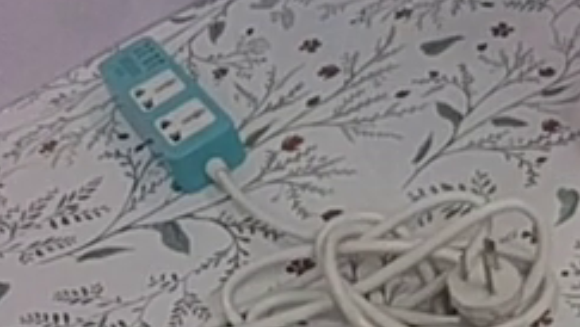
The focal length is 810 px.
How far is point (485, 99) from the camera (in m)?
0.520
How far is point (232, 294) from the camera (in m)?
0.424
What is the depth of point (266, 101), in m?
0.562
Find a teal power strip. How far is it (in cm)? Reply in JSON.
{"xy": [168, 108], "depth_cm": 52.7}
